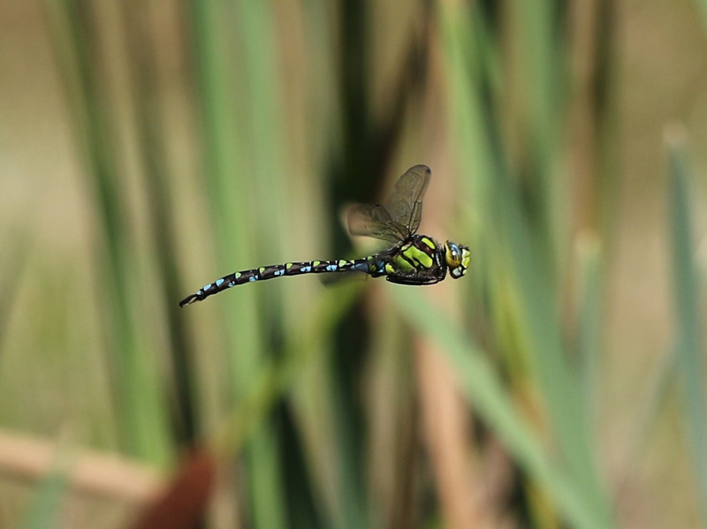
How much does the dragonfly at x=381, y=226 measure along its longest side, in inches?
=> 2.7
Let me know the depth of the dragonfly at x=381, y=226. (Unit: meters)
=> 0.272
